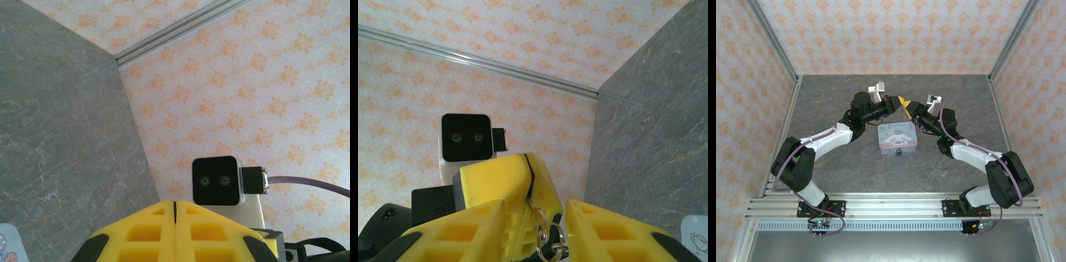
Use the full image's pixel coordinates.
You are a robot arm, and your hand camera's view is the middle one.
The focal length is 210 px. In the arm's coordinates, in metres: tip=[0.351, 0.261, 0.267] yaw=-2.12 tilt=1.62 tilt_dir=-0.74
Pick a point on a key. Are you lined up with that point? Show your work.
Key: pixel (534, 209)
Spot straight below the gripper: (536, 209)
Error right in the picture: about -0.005 m
Error up in the picture: about 0.008 m
Picture right, in the arm's axes = (cos(yaw), sin(yaw)) = (cos(-2.12), sin(-2.12)) = (-0.522, -0.853)
Picture up, in the arm's axes = (-sin(yaw), cos(yaw)) = (0.853, -0.522)
Move = error right * picture right + error up * picture up = -0.005 * (-0.522, -0.853) + 0.008 * (0.853, -0.522) = (0.009, 0.000) m
New position = tip + move = (0.351, 0.261) + (0.009, 0.000) = (0.360, 0.261) m
Length of the move = sqrt(0.009^2 + 0.000^2) = 0.009 m
Lined up (within 0.02 m)? 0.009 < 0.02, so yes
